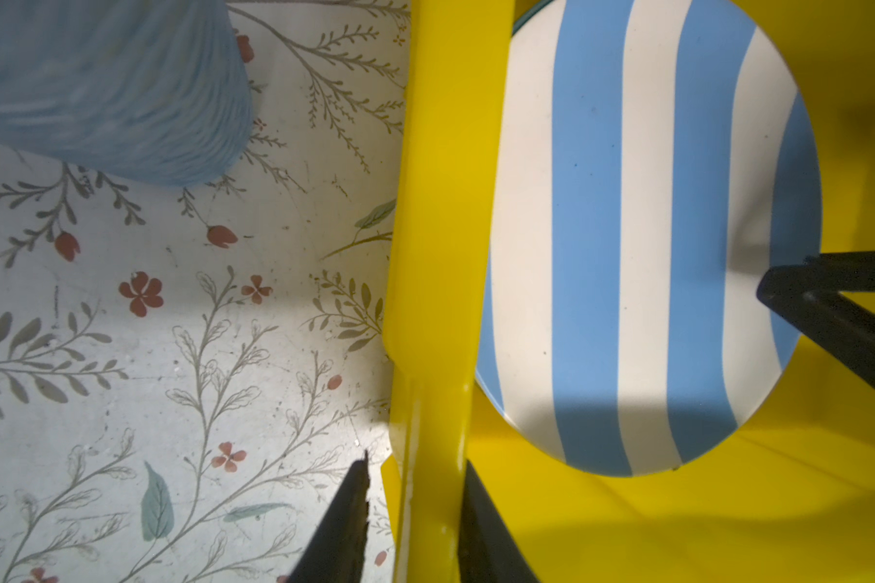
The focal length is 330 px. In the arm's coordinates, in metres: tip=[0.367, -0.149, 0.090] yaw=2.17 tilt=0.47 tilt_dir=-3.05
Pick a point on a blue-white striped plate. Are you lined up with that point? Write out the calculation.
Blue-white striped plate: pixel (659, 175)
Where the gripper would land: (406, 481)
Offset right in the picture ≈ 0.124 m
Offset up in the picture ≈ 0.095 m
Picture right, in the arm's axes = (cos(yaw), sin(yaw)) = (cos(2.17), sin(2.17)) = (-0.564, 0.826)
Picture up, in the arm's axes = (-sin(yaw), cos(yaw)) = (-0.826, -0.564)
Move = offset right × picture right + offset up × picture up = 0.124 × (-0.564, 0.826) + 0.095 × (-0.826, -0.564) = (-0.148, 0.049) m
Goal = tip + move = (0.367, -0.149) + (-0.148, 0.049) = (0.219, -0.100) m
Distance to move = √((-0.148)² + 0.049²) = 0.156 m
Lined up (within 0.02 m)? 0.156 ≥ 0.02, so no
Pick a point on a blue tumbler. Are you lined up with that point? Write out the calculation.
Blue tumbler: pixel (112, 86)
Where the gripper would land: (406, 481)
Offset right in the picture ≈ -0.059 m
Offset up in the picture ≈ 0.089 m
Picture right, in the arm's axes = (cos(yaw), sin(yaw)) = (cos(2.17), sin(2.17)) = (-0.564, 0.826)
Picture up, in the arm's axes = (-sin(yaw), cos(yaw)) = (-0.826, -0.564)
Move = offset right × picture right + offset up × picture up = -0.059 × (-0.564, 0.826) + 0.089 × (-0.826, -0.564) = (-0.040, -0.099) m
Goal = tip + move = (0.367, -0.149) + (-0.040, -0.099) = (0.327, -0.248) m
Distance to move = √((-0.040)² + (-0.099)²) = 0.107 m
Lined up (within 0.02 m)? 0.107 ≥ 0.02, so no
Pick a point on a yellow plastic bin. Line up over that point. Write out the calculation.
Yellow plastic bin: pixel (763, 513)
Where the gripper would land: (406, 481)
Offset right in the picture ≈ 0.162 m
Offset up in the picture ≈ -0.043 m
Picture right, in the arm's axes = (cos(yaw), sin(yaw)) = (cos(2.17), sin(2.17)) = (-0.564, 0.826)
Picture up, in the arm's axes = (-sin(yaw), cos(yaw)) = (-0.826, -0.564)
Move = offset right × picture right + offset up × picture up = 0.162 × (-0.564, 0.826) + (-0.043) × (-0.826, -0.564) = (-0.056, 0.158) m
Goal = tip + move = (0.367, -0.149) + (-0.056, 0.158) = (0.311, 0.009) m
Distance to move = √((-0.056)² + 0.158²) = 0.168 m
Lined up to begin with (within 0.02 m)? 0.168 ≥ 0.02, so no
